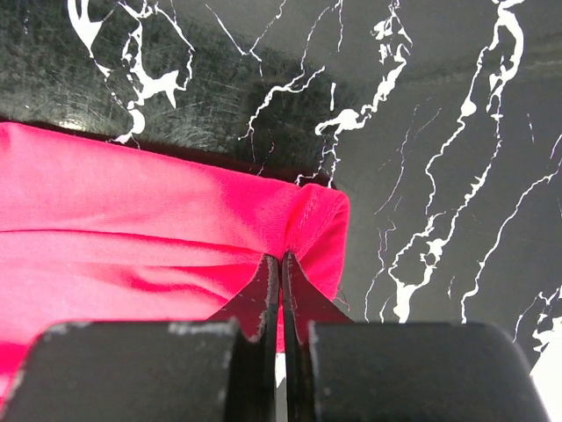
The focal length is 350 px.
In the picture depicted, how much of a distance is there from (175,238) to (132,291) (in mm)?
35

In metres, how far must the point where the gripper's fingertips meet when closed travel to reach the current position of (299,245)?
0.01

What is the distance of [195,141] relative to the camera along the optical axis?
0.15 meters

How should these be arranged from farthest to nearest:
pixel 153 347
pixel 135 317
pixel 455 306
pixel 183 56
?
pixel 455 306 > pixel 135 317 > pixel 183 56 > pixel 153 347

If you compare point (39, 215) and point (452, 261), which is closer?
point (39, 215)

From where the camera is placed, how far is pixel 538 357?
0.673 ft

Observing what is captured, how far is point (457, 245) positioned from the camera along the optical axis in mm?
178

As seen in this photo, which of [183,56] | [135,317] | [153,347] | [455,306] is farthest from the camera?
[455,306]

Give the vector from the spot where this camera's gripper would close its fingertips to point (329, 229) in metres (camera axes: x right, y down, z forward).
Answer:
(0.022, -0.013, 0.007)

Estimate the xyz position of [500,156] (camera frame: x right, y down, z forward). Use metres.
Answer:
(0.105, -0.028, 0.165)

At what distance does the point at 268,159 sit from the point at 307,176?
2.0cm

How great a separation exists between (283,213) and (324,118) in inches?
1.84

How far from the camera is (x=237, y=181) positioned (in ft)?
0.49

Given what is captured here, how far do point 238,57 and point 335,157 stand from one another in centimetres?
6.1

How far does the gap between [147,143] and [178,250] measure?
49 mm

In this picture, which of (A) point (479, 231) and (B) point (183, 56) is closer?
(B) point (183, 56)

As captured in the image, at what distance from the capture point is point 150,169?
145 millimetres

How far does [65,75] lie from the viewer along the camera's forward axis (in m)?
0.14

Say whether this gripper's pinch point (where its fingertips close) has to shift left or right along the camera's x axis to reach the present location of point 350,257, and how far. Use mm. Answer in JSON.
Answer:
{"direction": "right", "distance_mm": 36}

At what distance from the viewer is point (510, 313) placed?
194mm

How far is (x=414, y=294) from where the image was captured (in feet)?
0.61

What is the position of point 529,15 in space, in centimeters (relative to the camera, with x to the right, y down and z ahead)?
(10.6, -8.6, 14.7)

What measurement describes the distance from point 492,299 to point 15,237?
24.2 centimetres

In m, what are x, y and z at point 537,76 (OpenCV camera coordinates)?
(0.116, -0.063, 0.155)

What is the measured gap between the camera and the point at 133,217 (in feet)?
0.49

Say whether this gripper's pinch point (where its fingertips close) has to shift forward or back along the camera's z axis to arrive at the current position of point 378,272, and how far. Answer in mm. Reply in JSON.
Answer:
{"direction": "forward", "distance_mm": 31}
